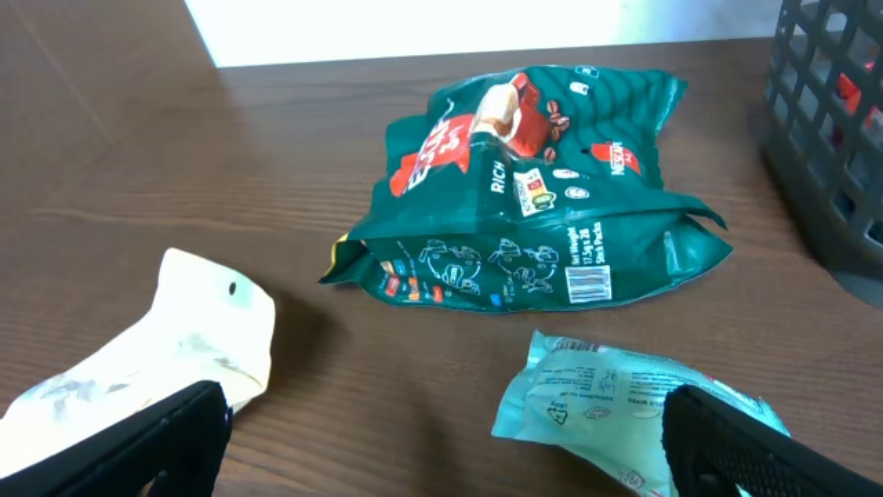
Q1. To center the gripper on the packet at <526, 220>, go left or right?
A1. Right.

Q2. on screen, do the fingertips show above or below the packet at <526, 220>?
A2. Below.

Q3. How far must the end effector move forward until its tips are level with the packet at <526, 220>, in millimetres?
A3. About 144 mm.

